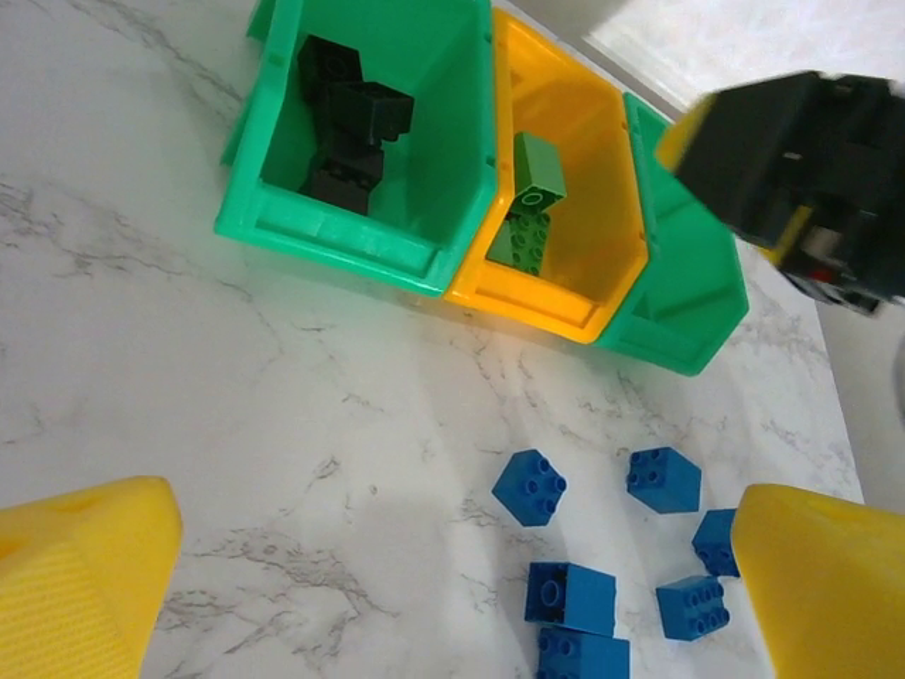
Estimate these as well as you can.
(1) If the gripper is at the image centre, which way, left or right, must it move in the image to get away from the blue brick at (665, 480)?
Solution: left
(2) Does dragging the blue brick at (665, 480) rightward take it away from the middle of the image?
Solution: yes
